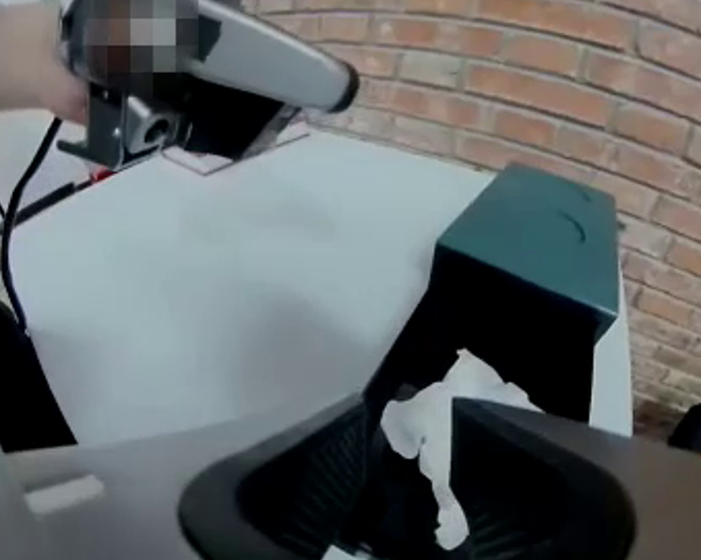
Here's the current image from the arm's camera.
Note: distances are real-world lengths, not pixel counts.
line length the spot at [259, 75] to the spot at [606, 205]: 38.3 cm
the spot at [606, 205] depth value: 28.6 cm
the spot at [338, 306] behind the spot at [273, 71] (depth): 17.6 cm
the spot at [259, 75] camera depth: 11.6 cm
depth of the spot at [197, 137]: 18.2 cm
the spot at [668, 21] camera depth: 19.0 cm
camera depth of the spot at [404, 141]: 55.9 cm
